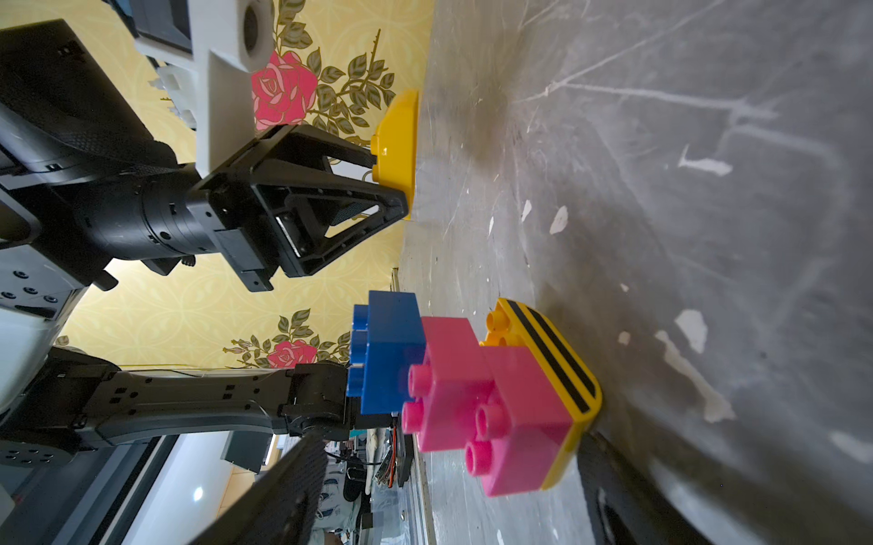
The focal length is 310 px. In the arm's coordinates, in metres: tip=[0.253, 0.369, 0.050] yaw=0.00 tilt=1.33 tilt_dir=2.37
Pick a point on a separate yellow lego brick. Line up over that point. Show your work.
Separate yellow lego brick: at (519, 326)
Where the gripper would land: (448, 449)
Gap right in the picture ≈ 0.000 m
Gap up in the picture ≈ 0.037 m
Picture right, in the arm's axes = (cos(yaw), sin(yaw)) = (cos(0.00), sin(0.00)) = (1.000, 0.000)
Picture up, in the arm's axes = (-sin(yaw), cos(yaw)) = (0.000, 1.000)
Move = gap right × picture right + gap up × picture up = 0.000 × (1.000, 0.000) + 0.037 × (0.000, 1.000) = (0.000, 0.037) m
Goal = tip + move = (0.253, 0.369) + (0.000, 0.037) = (0.253, 0.406) m
Distance to move = √(0.000² + 0.037²) = 0.037 m
Lined up before moving (within 0.02 m)? 0.037 ≥ 0.02, so no
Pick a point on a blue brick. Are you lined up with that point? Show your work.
Blue brick: at (395, 350)
Where the gripper would land: (448, 449)
Gap right in the picture ≈ 0.002 m
Gap up in the picture ≈ 0.028 m
Picture right, in the arm's axes = (cos(yaw), sin(yaw)) = (cos(0.00), sin(0.00)) = (1.000, 0.000)
Picture up, in the arm's axes = (-sin(yaw), cos(yaw)) = (0.000, 1.000)
Move = gap right × picture right + gap up × picture up = 0.002 × (1.000, 0.000) + 0.028 × (0.000, 1.000) = (0.002, 0.028) m
Goal = tip + move = (0.253, 0.369) + (0.002, 0.028) = (0.255, 0.397) m
Distance to move = √(0.002² + 0.028²) = 0.028 m
Lined up (within 0.02 m)? 0.028 ≥ 0.02, so no
